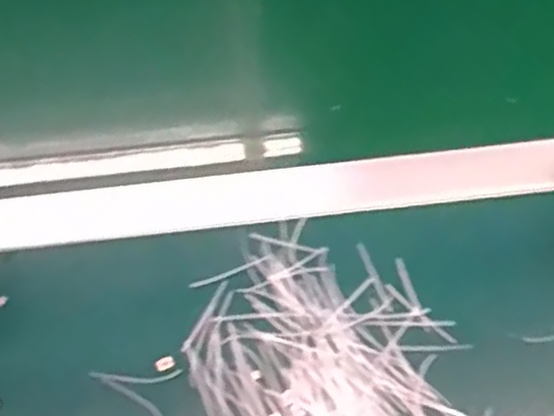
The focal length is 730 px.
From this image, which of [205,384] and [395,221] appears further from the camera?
[395,221]

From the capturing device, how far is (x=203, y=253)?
17.96 inches

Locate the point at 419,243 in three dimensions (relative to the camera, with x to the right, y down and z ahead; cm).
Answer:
(8.8, 2.1, 45.6)

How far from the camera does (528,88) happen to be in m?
0.962

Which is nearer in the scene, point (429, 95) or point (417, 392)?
point (417, 392)

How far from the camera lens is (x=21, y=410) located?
0.408 m

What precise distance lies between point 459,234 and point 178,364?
190 mm

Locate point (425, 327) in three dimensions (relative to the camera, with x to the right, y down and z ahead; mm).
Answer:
(85, 68, 429)

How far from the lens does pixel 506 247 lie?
45.8 cm

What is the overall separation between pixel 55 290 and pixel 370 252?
19.4cm

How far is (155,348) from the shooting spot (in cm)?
42.4

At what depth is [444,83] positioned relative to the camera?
966mm

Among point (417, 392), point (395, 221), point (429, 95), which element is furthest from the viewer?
point (429, 95)

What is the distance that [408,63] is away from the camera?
3.130ft

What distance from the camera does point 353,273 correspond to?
448 mm

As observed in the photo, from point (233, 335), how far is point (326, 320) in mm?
55

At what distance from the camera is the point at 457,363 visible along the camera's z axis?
41.6 cm

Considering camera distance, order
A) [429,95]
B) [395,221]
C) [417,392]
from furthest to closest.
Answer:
1. [429,95]
2. [395,221]
3. [417,392]

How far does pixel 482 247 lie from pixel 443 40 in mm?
547

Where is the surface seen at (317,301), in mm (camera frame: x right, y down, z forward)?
(24, 55, 438)

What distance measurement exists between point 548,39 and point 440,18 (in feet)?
0.460

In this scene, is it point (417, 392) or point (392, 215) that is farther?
point (392, 215)

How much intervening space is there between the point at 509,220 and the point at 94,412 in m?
0.278
